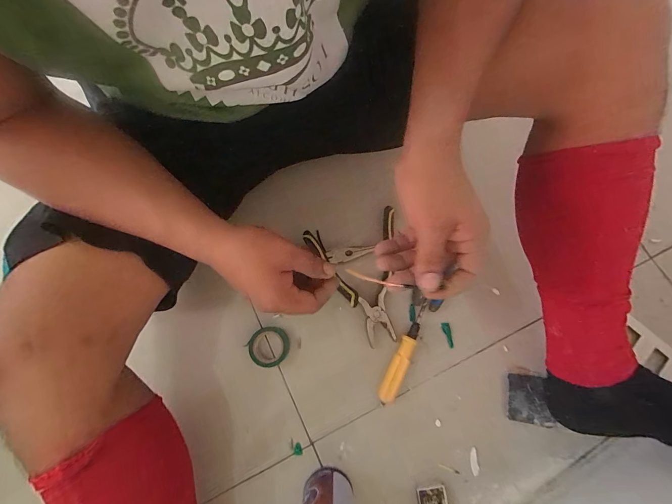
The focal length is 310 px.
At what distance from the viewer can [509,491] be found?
42.5 centimetres

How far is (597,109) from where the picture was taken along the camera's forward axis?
12.07 inches

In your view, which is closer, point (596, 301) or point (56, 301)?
point (56, 301)

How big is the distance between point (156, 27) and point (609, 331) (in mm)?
530

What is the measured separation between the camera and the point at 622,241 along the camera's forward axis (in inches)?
13.15

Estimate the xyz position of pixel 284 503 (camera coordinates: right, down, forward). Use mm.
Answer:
(-70, 338, 423)

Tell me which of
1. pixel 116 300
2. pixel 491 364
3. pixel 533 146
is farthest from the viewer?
pixel 491 364

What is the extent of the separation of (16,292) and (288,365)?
31.2cm

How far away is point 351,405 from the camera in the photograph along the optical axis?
1.475 ft

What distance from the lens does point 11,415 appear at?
10.59 inches

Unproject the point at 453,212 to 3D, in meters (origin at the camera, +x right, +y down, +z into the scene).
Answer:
(0.097, -0.033, 0.259)

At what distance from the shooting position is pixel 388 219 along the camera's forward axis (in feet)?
1.61

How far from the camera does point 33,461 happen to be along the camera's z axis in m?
0.28

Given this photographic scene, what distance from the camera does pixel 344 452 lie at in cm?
43.8

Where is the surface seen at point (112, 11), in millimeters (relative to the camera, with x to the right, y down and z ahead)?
(-141, -152, 198)

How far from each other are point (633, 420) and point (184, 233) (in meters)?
0.56

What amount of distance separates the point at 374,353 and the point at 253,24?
41.1cm

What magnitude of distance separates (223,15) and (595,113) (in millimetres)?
347

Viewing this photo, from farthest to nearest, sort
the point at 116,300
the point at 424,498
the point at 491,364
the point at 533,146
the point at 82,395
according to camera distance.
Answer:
the point at 491,364 > the point at 424,498 > the point at 533,146 > the point at 116,300 > the point at 82,395

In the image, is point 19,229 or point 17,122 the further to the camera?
point 19,229

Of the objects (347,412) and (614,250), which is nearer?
(614,250)

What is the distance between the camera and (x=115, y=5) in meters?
0.20

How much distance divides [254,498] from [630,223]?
0.56m
